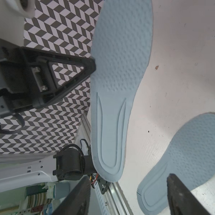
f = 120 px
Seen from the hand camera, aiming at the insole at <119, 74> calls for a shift up.
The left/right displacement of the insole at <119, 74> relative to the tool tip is 0.3 cm to the left.
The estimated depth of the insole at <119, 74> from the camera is 14.0 cm.
